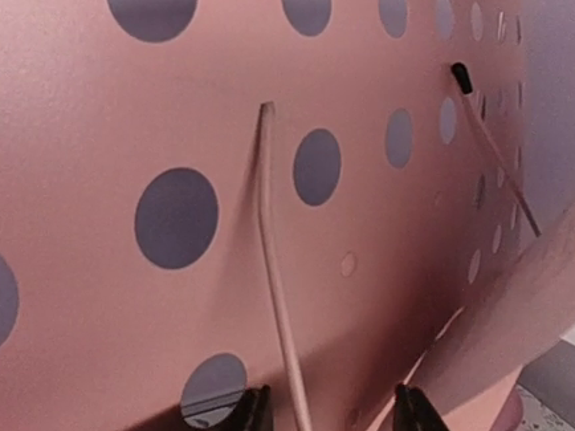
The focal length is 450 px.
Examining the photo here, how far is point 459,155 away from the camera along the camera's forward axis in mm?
188

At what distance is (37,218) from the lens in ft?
0.21

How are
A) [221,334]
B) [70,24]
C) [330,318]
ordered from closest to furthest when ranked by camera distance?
1. [70,24]
2. [221,334]
3. [330,318]

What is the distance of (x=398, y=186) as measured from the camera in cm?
14.9

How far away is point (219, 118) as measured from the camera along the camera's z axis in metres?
0.09

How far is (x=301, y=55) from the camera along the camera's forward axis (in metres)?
0.10

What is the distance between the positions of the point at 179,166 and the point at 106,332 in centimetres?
3.4

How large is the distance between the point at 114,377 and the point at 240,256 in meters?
0.04

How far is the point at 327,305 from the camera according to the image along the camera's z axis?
0.423 ft

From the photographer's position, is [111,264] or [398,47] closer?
[111,264]

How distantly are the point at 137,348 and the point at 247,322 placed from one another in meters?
0.03

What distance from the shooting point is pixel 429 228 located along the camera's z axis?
17.5 cm

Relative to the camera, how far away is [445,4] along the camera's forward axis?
0.16 meters

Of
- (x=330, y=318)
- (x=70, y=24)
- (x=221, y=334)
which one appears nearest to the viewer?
(x=70, y=24)

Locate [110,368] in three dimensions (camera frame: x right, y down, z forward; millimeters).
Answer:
(-33, 29, 78)

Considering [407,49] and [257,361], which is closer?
[257,361]

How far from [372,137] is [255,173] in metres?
0.05

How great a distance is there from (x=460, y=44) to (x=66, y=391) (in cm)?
18.7

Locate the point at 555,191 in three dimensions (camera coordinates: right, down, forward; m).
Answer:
(0.459, -0.034, 0.679)

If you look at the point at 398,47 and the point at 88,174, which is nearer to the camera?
the point at 88,174

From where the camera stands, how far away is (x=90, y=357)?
74mm

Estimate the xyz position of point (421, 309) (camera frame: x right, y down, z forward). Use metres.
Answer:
(0.056, 0.040, 0.181)
